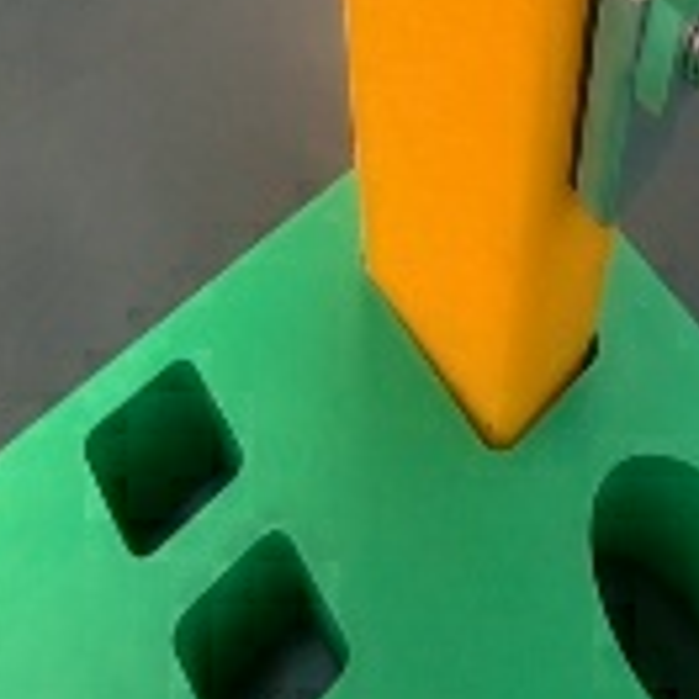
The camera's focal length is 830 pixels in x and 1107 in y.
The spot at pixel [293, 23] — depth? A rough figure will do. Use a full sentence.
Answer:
In this image, the depth of the spot at pixel [293, 23] is roughly 30 cm.
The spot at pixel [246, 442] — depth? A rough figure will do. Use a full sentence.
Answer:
In this image, the depth of the spot at pixel [246, 442] is roughly 19 cm.
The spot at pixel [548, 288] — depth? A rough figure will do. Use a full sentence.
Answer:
In this image, the depth of the spot at pixel [548, 288] is roughly 15 cm.
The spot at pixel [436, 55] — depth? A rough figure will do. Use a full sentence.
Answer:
In this image, the depth of the spot at pixel [436, 55] is roughly 13 cm.
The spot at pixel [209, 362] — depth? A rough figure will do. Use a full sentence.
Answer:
In this image, the depth of the spot at pixel [209, 362] is roughly 20 cm.
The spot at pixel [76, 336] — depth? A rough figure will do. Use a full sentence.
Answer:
In this image, the depth of the spot at pixel [76, 336] is roughly 26 cm.
